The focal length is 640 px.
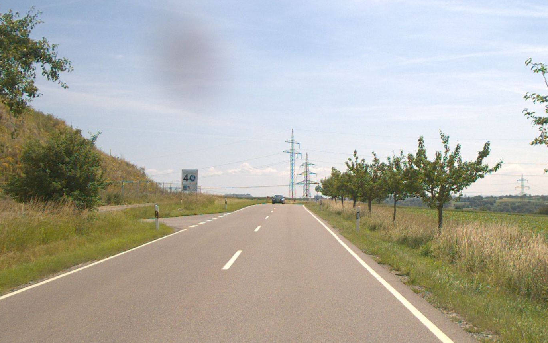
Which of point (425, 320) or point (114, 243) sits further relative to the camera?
point (114, 243)

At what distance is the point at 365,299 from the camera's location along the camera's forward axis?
9.47 meters

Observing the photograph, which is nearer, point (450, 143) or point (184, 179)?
point (450, 143)

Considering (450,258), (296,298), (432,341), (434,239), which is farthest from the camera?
(434,239)

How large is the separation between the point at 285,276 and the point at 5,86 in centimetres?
645

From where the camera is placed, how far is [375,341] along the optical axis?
6.64 metres

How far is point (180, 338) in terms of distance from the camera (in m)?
6.73

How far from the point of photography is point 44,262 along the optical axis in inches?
532

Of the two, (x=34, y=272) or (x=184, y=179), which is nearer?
(x=34, y=272)

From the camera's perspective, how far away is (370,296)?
9653 mm

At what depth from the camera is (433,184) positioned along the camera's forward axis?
2273 centimetres

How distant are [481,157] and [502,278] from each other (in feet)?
38.3

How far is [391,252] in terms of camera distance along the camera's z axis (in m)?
16.4

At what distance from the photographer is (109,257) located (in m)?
16.3

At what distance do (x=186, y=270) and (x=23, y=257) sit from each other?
4990mm

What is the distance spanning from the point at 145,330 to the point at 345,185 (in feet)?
154

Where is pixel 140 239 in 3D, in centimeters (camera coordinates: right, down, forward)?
(-425, 207, 2075)

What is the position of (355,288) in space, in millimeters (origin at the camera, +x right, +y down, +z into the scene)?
(1343, 1838, 10491)

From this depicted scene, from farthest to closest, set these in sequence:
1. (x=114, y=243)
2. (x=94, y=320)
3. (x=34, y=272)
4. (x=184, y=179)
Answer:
(x=184, y=179), (x=114, y=243), (x=34, y=272), (x=94, y=320)

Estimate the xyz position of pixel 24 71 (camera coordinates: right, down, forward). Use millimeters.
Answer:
(-5132, -1963, 13584)

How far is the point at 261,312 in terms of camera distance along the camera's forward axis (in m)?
8.20

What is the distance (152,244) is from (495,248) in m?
10.1

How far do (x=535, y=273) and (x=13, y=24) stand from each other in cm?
1203
